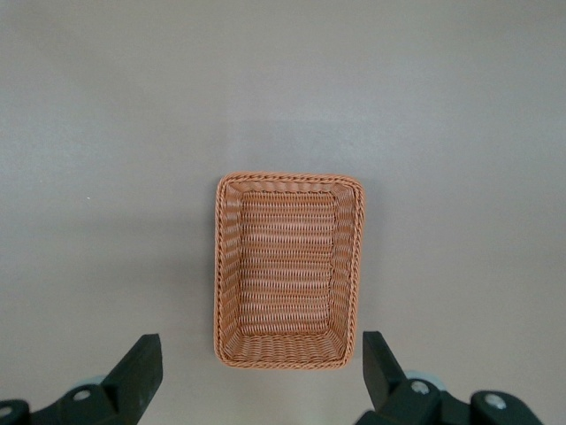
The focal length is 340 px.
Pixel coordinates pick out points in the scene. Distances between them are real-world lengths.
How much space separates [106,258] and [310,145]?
0.430 metres

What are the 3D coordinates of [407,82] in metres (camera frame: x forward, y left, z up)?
(0.598, -0.215, 0.230)

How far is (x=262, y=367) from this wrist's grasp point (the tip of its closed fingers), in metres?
0.485

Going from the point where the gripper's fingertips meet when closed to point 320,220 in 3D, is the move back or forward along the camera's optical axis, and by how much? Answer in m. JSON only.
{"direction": "forward", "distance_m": 0.461}

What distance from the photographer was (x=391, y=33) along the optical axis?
58.7cm

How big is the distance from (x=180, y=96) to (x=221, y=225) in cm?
23.7

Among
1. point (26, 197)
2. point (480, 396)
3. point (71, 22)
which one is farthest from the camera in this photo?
point (26, 197)

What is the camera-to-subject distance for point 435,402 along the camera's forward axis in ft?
0.319

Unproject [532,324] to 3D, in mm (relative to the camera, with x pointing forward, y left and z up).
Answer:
(658, -481, -214)

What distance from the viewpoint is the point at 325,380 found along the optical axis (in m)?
0.665

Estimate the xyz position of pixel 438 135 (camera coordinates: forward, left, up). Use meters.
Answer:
(0.611, -0.275, 0.140)

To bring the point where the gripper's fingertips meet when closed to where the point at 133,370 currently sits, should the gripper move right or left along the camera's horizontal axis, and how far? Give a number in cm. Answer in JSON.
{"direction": "left", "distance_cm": 4.3}

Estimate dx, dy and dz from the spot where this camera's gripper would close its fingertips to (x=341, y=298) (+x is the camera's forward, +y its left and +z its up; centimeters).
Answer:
(44.6, -11.2, -9.1)

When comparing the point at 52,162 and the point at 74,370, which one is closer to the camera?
the point at 52,162

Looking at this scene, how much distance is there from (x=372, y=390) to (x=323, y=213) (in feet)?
1.624

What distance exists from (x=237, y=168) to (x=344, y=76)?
247mm

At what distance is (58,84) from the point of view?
59.1cm

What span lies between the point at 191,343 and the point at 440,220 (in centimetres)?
52.4

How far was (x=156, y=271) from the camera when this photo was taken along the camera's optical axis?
635 mm

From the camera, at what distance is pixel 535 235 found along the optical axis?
63.6 centimetres

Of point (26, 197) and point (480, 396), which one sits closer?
point (480, 396)

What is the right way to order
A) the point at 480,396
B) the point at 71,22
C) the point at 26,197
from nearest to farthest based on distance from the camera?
1. the point at 480,396
2. the point at 71,22
3. the point at 26,197

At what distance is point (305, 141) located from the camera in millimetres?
610

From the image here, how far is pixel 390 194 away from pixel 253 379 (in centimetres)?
44.0

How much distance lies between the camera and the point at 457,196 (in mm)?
625

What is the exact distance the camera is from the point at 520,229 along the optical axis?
63.4 cm
